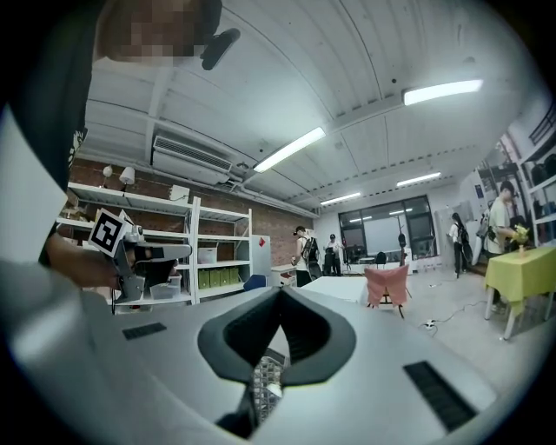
Question: Hey, which is nearer the camera, the surface at (168, 230) or the surface at (271, 186)?
Answer: The surface at (168, 230)

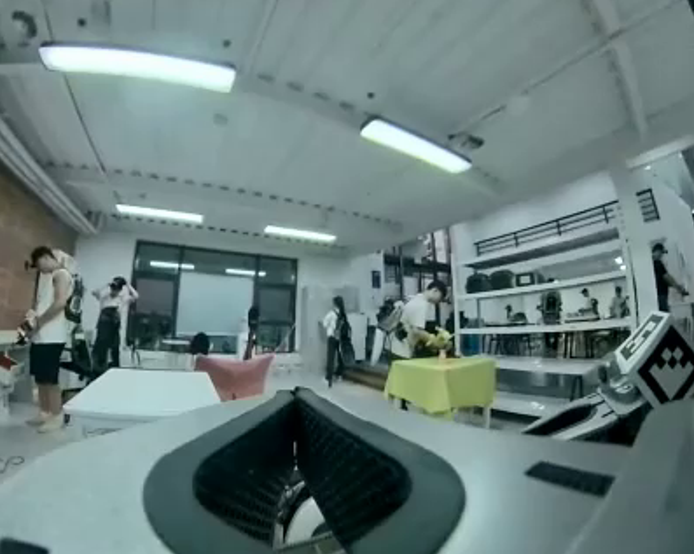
Question: Hey, which is nearer the camera, the surface at (119, 76) or the surface at (280, 149)?
Answer: The surface at (119, 76)

